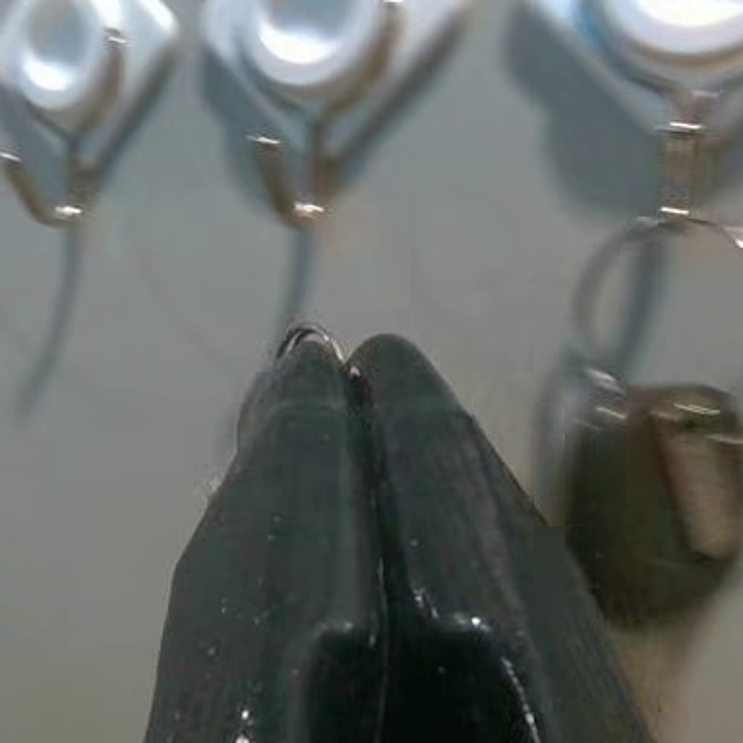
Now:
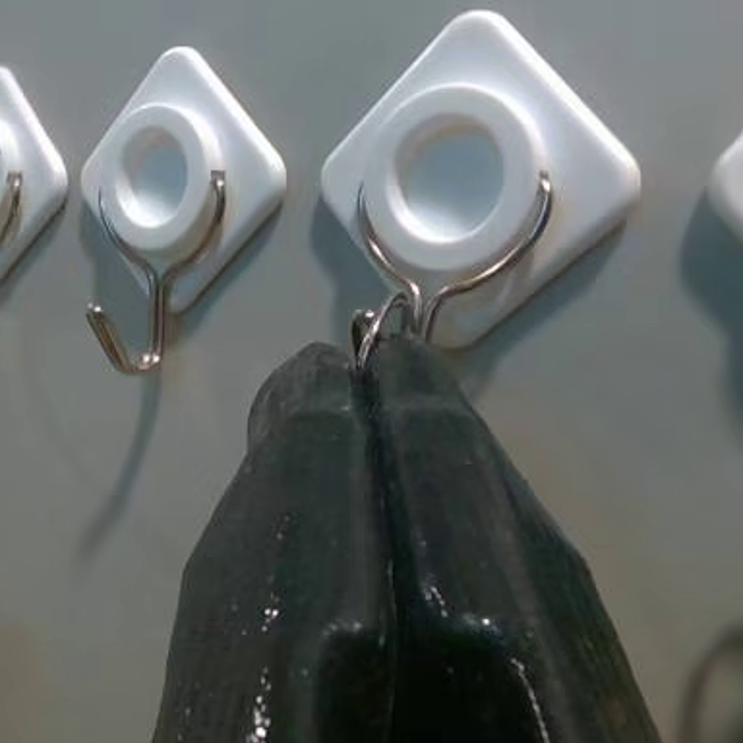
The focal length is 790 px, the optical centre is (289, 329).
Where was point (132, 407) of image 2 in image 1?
[57, 266]
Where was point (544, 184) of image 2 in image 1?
[391, 2]
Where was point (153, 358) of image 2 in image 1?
[71, 210]
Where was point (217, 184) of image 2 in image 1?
[113, 41]
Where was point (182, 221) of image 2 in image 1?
[86, 80]
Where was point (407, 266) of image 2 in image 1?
[280, 88]
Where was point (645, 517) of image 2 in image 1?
[488, 281]
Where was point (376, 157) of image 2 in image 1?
out of view
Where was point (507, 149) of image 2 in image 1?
out of view
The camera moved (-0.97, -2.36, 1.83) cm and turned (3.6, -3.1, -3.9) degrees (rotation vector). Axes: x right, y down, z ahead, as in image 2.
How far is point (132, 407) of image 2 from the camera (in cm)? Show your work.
Match in image 1: (57, 266)
Lens distortion: small
With the camera's turn undone = (57, 266) rotated by (-3.6, 3.1, 3.9) degrees = (107, 302)
Parallax in y = 302 − 407 = -105 px
Pixels from centre = 302 − 329 = -27 px
Depth = (focal length × move down − pixels from centre × move ahead) ÷ parallax = (790 × (-2.36) − (-27) × 1.83) ÷ (-105) = (-1864.4 − (-49.41)) ÷ (-105) = -1814.99 ÷ (-105) = 17.3 cm
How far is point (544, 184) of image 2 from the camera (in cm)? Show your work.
Match in image 1: (391, 2)
Lens distortion: small
With the camera's turn undone = (391, 2) rotated by (-3.6, 3.1, 3.9) degrees = (452, 65)
Parallax in y = 65 − 184 = -119 px
Pixels from centre = 65 − 329 = -264 px
Depth = (focal length × move down − pixels from centre × move ahead) ÷ parallax = (790 × (-2.36) − (-264) × 1.83) ÷ (-119) = (-1864.4 − (-483.12)) ÷ (-119) = -1381.28 ÷ (-119) = 11.6 cm
